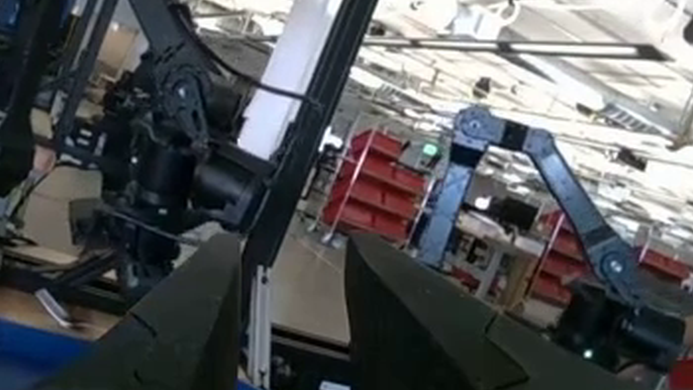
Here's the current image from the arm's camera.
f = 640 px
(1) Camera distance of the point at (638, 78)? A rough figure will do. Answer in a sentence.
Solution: The distance from the camera to the point at (638, 78) is 5.0 m.
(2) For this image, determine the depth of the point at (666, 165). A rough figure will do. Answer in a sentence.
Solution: The point at (666, 165) has a depth from the camera of 5.2 m.
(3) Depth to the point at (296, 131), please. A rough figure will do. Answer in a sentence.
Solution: In this image, the depth of the point at (296, 131) is roughly 0.8 m.
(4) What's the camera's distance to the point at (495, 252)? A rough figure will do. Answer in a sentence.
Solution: Relative to the camera, the point at (495, 252) sits at a depth of 5.1 m.
